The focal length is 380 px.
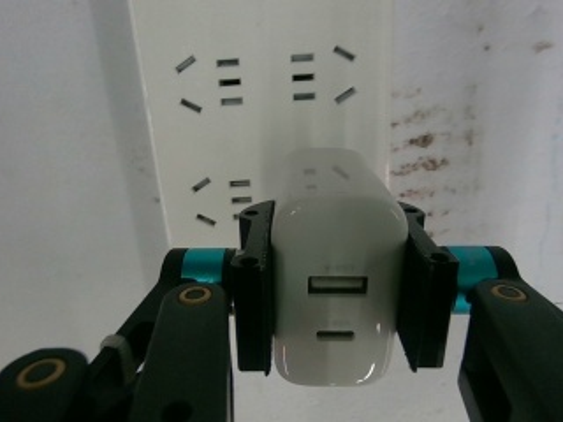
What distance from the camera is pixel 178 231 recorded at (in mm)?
145

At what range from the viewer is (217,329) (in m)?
0.062

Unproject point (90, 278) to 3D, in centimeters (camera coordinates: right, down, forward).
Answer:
(-9.1, 3.2, 18.3)

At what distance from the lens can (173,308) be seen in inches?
2.63

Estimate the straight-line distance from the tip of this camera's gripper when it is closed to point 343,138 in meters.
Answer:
0.040

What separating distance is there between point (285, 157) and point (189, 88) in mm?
40

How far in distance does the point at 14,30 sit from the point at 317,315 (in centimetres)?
16.0

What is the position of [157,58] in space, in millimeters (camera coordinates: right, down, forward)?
(-41, -50, 127)

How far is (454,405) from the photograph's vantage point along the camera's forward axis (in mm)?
201

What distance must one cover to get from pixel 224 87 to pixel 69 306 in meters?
0.135

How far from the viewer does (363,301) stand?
85mm

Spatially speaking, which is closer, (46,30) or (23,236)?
(46,30)

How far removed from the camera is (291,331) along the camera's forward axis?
0.288ft

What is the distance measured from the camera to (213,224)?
0.471 ft

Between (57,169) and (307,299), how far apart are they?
0.450 ft

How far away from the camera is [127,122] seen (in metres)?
0.161

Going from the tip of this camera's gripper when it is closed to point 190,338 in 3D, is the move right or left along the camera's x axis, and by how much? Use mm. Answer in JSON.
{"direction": "left", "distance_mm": 25}

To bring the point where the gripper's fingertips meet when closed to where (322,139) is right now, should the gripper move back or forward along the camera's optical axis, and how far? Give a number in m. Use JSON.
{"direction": "forward", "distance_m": 0.022}

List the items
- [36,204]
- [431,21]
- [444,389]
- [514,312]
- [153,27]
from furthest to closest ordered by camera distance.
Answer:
[444,389] → [36,204] → [431,21] → [153,27] → [514,312]

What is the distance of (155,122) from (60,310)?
11.6 centimetres

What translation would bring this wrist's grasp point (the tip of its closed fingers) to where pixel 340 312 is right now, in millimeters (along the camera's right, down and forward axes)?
(2, 16, -26)

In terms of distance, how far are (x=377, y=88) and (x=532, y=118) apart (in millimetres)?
81

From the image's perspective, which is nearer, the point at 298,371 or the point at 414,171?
the point at 298,371

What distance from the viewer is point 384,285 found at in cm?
8.4

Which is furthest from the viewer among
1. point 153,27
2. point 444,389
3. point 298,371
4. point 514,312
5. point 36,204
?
point 444,389

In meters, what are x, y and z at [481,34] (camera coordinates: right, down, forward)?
(0.080, -0.071, 0.150)

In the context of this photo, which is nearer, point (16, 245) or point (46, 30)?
point (46, 30)
